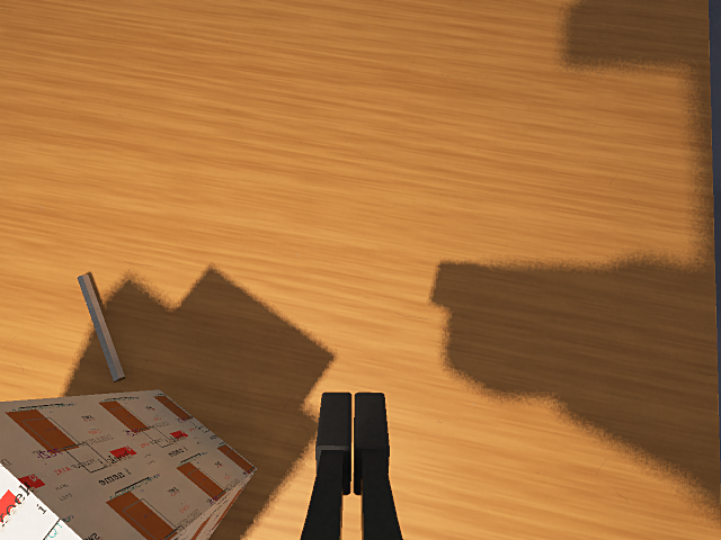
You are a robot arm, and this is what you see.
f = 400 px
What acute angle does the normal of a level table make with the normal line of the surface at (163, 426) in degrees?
90
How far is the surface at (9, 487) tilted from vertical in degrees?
90
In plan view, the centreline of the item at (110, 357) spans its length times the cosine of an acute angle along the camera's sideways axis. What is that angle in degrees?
62
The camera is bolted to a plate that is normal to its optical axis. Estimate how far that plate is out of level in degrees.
15
